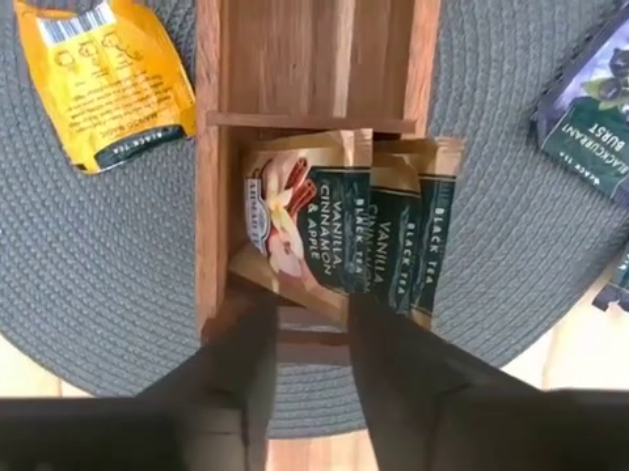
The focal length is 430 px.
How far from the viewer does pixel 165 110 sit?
0.179m

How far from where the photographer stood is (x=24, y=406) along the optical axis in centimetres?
3.3

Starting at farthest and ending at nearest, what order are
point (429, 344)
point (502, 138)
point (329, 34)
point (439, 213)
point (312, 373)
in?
point (312, 373)
point (502, 138)
point (329, 34)
point (439, 213)
point (429, 344)

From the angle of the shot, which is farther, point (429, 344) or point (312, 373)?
point (312, 373)

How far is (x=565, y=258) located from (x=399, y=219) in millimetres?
120

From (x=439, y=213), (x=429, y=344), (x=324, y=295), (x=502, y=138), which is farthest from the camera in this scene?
(x=502, y=138)

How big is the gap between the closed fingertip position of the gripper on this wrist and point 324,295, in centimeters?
4.5

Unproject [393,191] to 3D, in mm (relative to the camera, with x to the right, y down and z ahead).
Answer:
(25, -14, 140)

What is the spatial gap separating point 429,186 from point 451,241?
85mm

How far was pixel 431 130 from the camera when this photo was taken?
0.197 m

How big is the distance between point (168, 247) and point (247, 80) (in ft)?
0.288

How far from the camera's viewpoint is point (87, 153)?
183mm

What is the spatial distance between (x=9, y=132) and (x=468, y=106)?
212 mm

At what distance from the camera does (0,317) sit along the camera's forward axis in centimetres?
20.6

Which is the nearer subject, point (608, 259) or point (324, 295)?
point (324, 295)

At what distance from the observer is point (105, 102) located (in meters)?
0.173

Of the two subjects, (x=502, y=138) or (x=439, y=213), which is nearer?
(x=439, y=213)

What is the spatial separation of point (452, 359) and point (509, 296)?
0.162 m

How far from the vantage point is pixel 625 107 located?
0.633 ft

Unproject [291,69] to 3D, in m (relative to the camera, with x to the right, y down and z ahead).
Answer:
(-0.010, -0.070, 0.180)

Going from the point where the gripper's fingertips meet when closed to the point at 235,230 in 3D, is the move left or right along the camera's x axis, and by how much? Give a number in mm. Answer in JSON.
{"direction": "left", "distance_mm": 33}

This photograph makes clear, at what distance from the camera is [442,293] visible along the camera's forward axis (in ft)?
0.704

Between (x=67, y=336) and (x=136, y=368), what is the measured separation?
40 millimetres

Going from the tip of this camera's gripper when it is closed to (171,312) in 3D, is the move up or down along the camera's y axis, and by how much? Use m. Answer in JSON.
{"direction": "down", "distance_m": 0.020}

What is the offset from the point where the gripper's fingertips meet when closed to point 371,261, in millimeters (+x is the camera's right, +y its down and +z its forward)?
(19, -11, 37)

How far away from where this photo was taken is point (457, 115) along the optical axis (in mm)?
196

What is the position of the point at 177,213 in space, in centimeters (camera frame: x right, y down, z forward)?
(-6.6, -1.0, 19.9)
